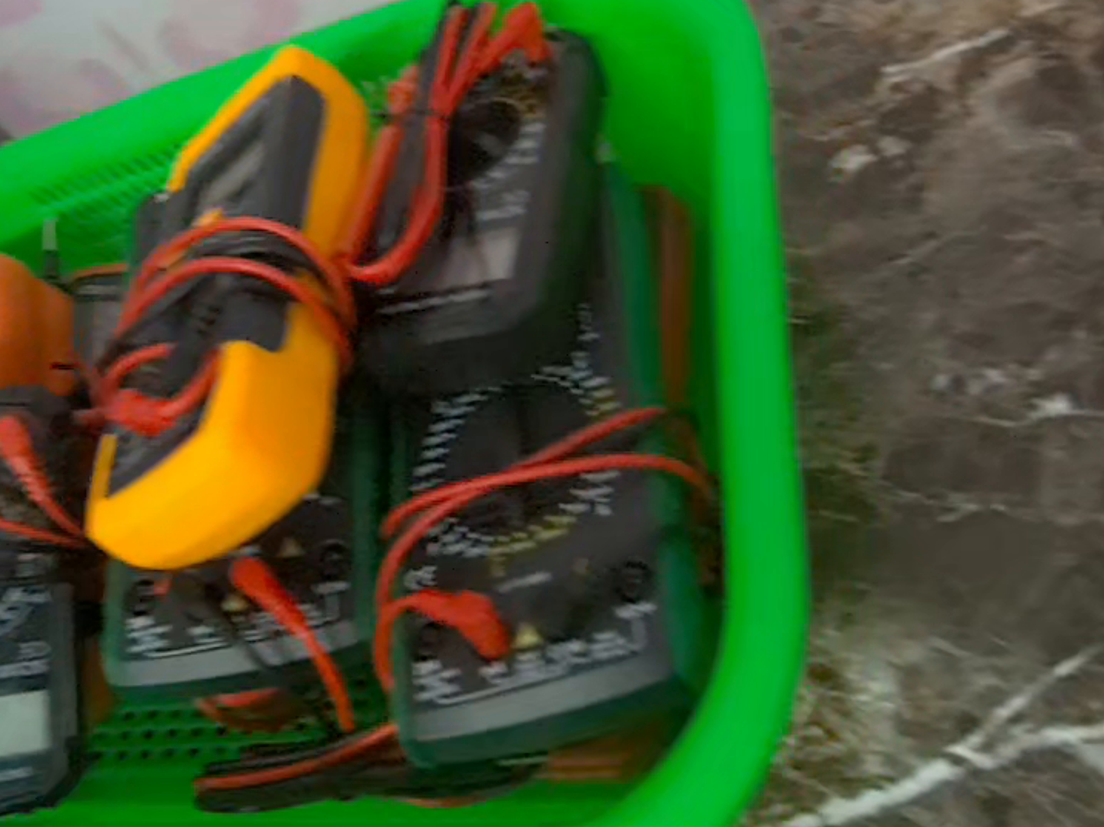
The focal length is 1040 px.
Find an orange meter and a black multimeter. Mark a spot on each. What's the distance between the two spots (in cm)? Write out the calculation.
Orange meter: pixel (233, 336), depth ~ 25.0 cm
Black multimeter: pixel (582, 553), depth ~ 25.7 cm
Difference across the image ~ 9.8 cm
Depth difference = 25.7 - 25.0 = 0.7 cm
Straight-line distance = sqrt(difference across the image**2 + depth difference**2) = sqrt(9.8**2 + 0.7**2) = 9.8 cm
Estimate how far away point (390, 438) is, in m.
0.315
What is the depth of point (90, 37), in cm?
50.0
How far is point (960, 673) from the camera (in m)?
0.289
